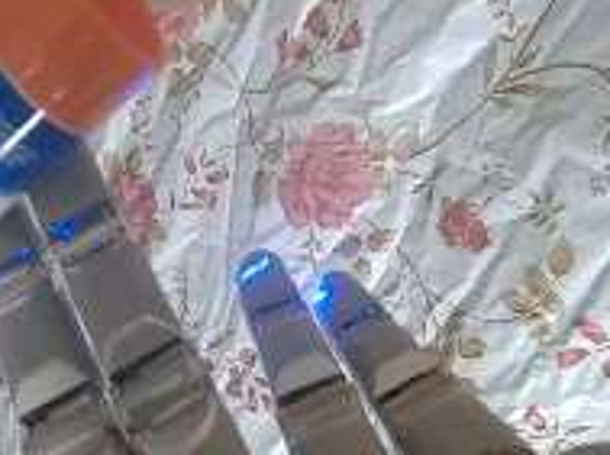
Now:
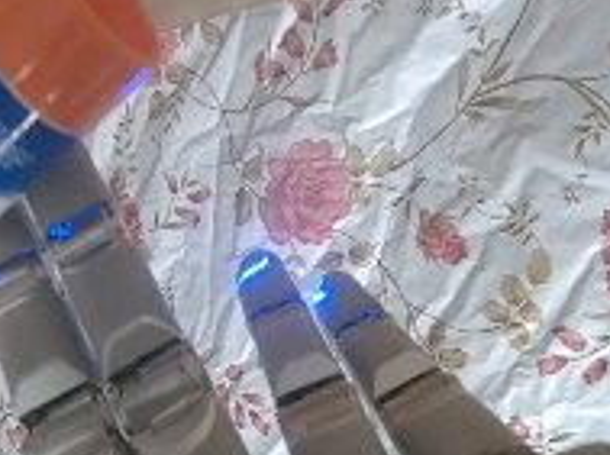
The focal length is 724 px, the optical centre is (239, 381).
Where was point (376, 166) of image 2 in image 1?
[398, 151]
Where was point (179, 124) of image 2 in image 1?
[198, 102]
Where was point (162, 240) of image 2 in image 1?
[178, 220]
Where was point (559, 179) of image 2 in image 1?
[586, 169]
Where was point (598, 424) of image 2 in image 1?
out of view
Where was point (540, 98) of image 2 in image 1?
[569, 86]
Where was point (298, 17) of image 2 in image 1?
out of view
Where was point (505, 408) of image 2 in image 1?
[521, 398]
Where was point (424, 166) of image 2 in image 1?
[448, 152]
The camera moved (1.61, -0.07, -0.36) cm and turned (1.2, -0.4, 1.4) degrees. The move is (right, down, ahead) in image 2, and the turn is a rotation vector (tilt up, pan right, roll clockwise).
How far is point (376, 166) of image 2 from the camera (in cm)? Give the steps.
Same point in image 1: (398, 151)
Lens distortion: small, but non-square pixels can throw off triangulation
Estimated depth ≈ 57.6 cm
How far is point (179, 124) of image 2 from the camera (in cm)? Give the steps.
Same point in image 1: (198, 102)
Lens distortion: small, but non-square pixels can throw off triangulation
Estimated depth ≈ 64.0 cm
